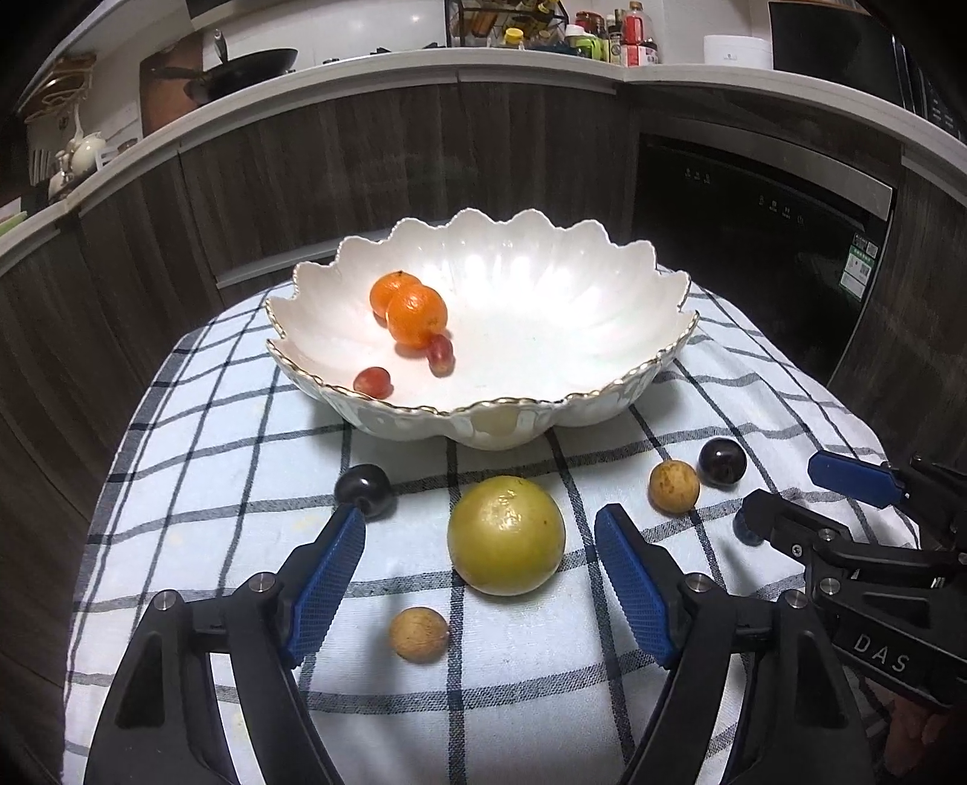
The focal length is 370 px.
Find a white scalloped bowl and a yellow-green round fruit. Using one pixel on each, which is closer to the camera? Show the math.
White scalloped bowl: pixel (562, 325), depth ≈ 28.3 cm
Yellow-green round fruit: pixel (505, 532), depth ≈ 12.4 cm
Comparison: 12.4 < 28.3
Closer: yellow-green round fruit
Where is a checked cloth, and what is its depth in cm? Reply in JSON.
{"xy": [229, 462], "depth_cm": 19.7}
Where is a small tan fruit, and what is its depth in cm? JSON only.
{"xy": [417, 630], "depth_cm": 11.6}
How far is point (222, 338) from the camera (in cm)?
30.9
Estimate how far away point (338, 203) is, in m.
0.629
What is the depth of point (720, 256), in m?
0.532
